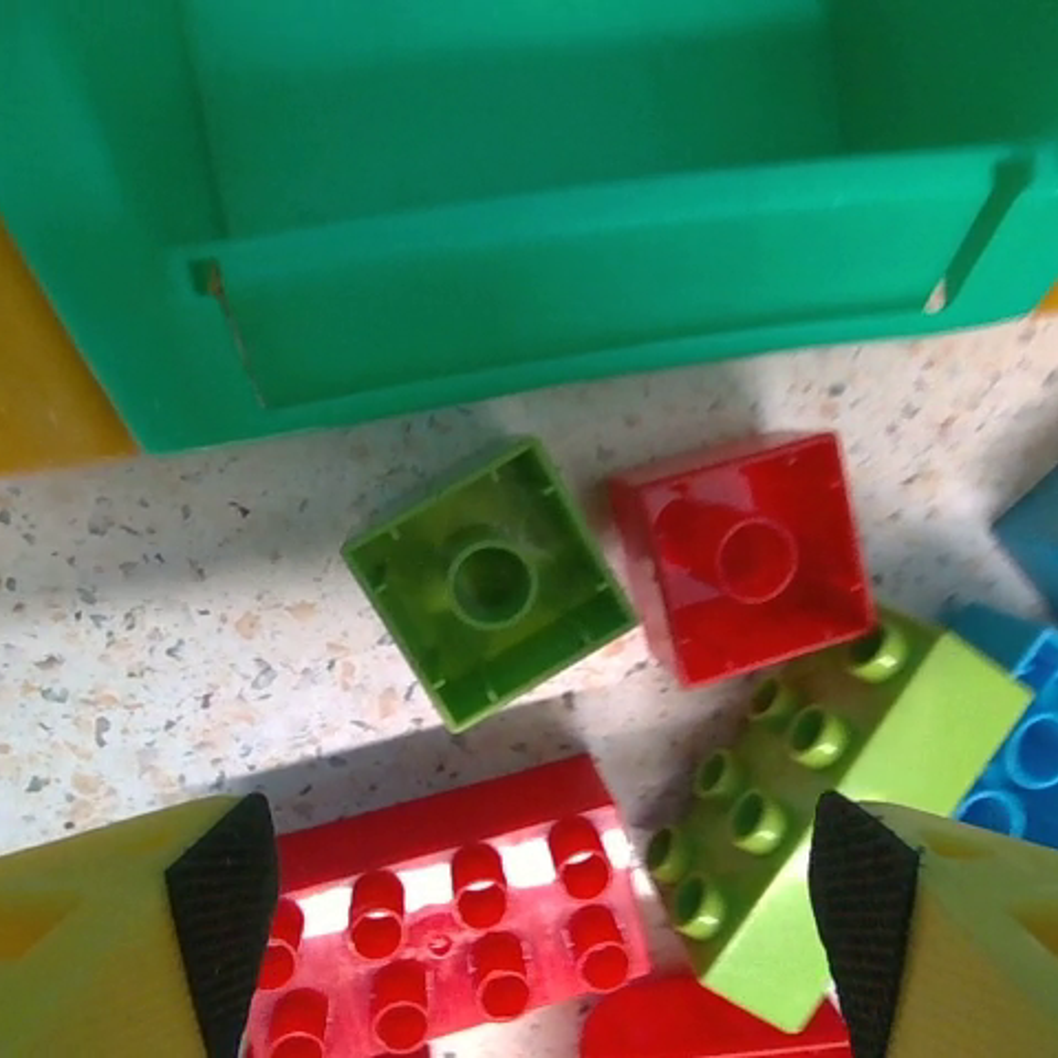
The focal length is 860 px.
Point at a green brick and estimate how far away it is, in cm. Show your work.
Position in the image: (898, 717)
Opposite edges: (698, 972), (938, 629)
Apparent size = sqrt((938 - 698)^2 + (972 - 629)^2) = 419 px
Physical size ≈ 6.2 cm
Depth = focal length * physical size / apparent size = 860 * 6.2 / 419 = 12.7 cm
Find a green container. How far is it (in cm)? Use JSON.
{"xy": [560, 159], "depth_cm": 13.4}
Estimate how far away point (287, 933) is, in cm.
12.7
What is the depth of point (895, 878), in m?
0.078
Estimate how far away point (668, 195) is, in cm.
9.7
